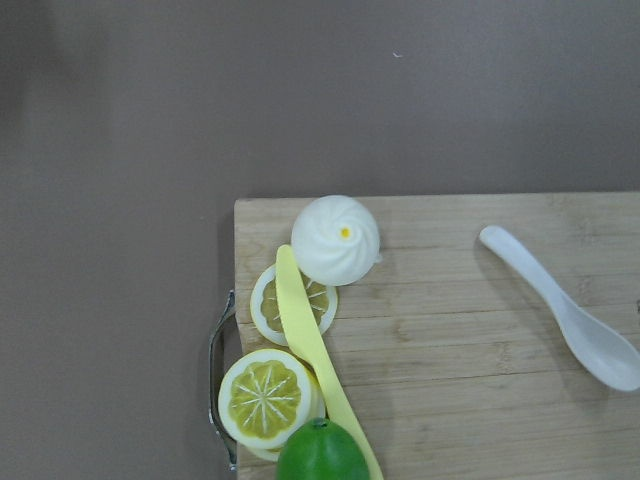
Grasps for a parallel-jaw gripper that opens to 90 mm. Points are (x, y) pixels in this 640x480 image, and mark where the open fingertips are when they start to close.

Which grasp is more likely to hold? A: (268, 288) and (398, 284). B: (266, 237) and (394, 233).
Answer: B

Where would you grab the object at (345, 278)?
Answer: [[290, 201], [373, 286]]

